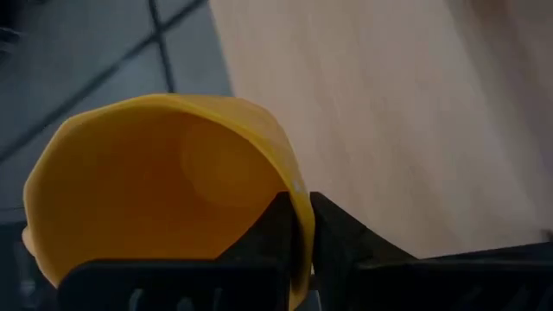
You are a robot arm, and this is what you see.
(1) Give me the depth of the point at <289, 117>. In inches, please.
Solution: 9.8
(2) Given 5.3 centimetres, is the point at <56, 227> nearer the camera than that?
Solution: no
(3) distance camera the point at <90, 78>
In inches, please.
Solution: 66.6
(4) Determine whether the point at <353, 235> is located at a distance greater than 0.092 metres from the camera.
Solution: no
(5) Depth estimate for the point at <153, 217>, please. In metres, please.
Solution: 0.149
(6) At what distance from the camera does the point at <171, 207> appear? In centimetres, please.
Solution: 15.8
